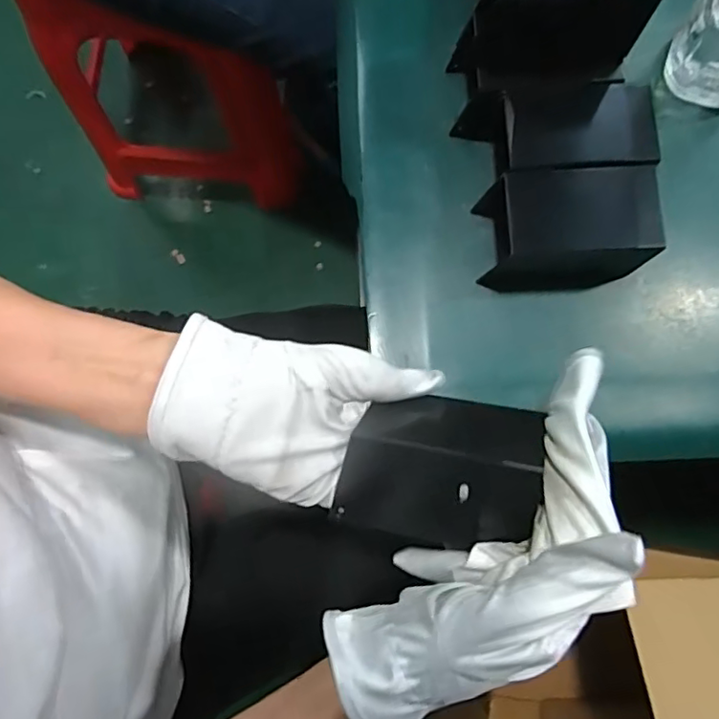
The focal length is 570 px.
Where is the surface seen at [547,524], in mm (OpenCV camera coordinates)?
(83, 73, 253)

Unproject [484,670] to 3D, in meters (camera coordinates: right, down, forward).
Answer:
(0.051, 0.128, 0.235)

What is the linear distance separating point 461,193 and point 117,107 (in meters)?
1.134

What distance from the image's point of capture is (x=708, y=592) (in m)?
0.478

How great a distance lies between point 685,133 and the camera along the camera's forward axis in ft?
1.387

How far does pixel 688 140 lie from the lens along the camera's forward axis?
1.389 ft

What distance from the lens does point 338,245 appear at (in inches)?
45.76

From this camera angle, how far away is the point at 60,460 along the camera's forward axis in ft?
1.237

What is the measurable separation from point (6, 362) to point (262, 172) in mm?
875

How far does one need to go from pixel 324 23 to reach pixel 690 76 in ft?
1.129

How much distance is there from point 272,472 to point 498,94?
27.6 cm

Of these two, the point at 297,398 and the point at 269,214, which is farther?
the point at 269,214

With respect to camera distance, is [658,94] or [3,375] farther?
[658,94]

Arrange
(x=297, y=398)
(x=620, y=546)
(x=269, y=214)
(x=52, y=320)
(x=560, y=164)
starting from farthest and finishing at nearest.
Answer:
(x=269, y=214), (x=560, y=164), (x=52, y=320), (x=297, y=398), (x=620, y=546)

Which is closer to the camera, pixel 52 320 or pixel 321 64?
pixel 52 320

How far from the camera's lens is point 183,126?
125.9 centimetres

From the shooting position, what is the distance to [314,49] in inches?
23.58

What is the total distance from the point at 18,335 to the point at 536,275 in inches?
12.49

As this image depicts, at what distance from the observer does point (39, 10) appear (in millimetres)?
758

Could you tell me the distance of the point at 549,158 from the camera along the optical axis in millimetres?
357

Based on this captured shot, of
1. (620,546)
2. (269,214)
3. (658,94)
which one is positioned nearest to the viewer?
(620,546)

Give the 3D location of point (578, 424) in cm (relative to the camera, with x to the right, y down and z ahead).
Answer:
(10.0, 2.9, 26.0)

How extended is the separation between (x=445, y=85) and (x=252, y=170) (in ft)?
2.401
